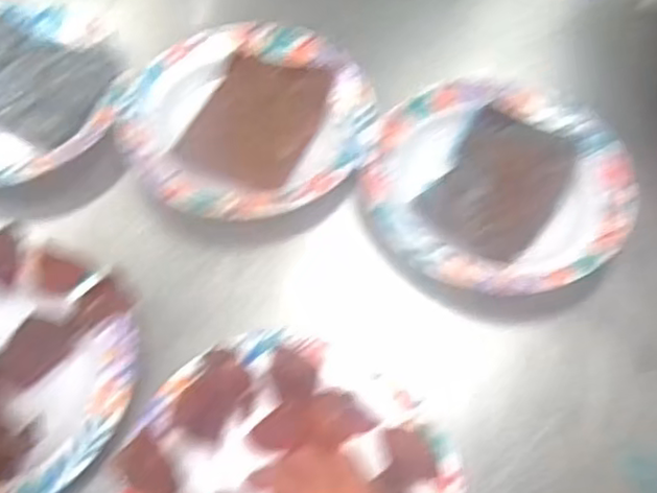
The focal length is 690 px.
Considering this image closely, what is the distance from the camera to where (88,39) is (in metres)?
0.734

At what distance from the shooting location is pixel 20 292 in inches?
23.59

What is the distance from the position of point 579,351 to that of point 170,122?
1.458ft

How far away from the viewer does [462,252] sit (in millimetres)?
633

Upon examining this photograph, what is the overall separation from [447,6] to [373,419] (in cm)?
57.6

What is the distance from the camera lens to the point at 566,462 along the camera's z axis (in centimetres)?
55.7

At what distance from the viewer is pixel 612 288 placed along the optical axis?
2.119 ft

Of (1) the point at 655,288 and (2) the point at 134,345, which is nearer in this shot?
(2) the point at 134,345

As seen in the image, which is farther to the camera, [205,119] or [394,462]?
[205,119]

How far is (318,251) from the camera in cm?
66.1

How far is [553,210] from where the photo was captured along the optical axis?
67.6 centimetres

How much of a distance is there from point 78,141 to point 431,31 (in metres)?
0.481

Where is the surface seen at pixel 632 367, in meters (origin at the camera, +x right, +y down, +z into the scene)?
(0.259, 0.103, 0.605)

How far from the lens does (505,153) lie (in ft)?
2.287

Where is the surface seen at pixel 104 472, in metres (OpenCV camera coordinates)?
(-0.168, 0.170, 0.509)

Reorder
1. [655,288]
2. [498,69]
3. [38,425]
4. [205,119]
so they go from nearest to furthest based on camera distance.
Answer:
1. [38,425]
2. [655,288]
3. [205,119]
4. [498,69]

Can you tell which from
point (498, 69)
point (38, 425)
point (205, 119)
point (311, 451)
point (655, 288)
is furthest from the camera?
point (498, 69)

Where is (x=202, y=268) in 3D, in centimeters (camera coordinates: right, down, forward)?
(-11.8, 2.1, 63.5)

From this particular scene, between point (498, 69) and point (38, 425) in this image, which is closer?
point (38, 425)

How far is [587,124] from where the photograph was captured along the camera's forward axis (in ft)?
2.347

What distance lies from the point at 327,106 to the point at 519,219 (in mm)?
226

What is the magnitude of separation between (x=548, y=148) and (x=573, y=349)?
21.0cm

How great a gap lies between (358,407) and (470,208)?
0.733 ft
